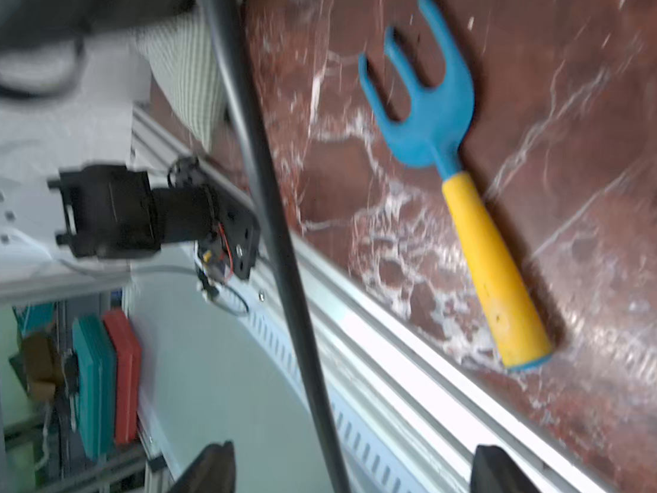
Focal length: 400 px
What's the depth of point (207,158) in this frame? Report lengths in centimetres. No need to be exact.
49 cm
Estimate depth: point (19,18). Report lengths in centimetres. No need to be exact.
7 cm
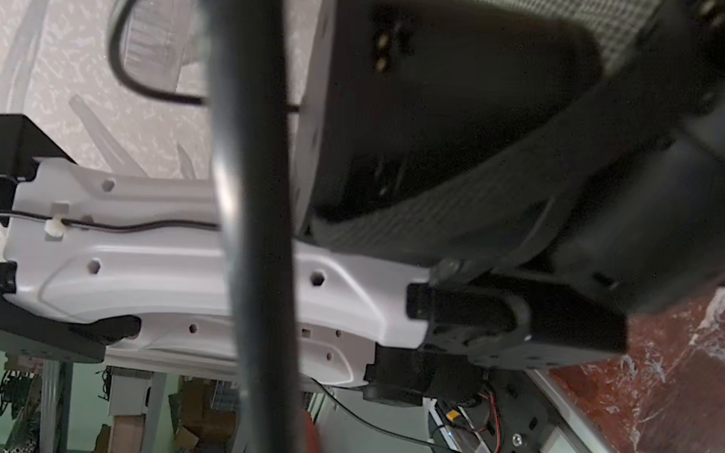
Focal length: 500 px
What's the depth of point (643,133) in this frame? Report lengths in centimetres. No need to be exact.
12 cm
Estimate depth: point (587,211). Report lengths in centimetres. No need to be exact.
14 cm
